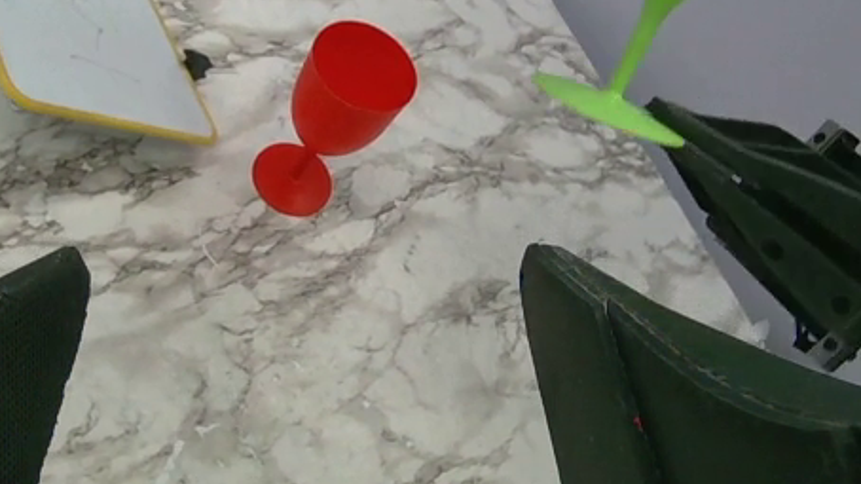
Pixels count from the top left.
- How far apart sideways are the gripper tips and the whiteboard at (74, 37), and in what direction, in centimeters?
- About 18.0 centimeters left, I think.
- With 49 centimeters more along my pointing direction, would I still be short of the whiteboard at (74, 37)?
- no
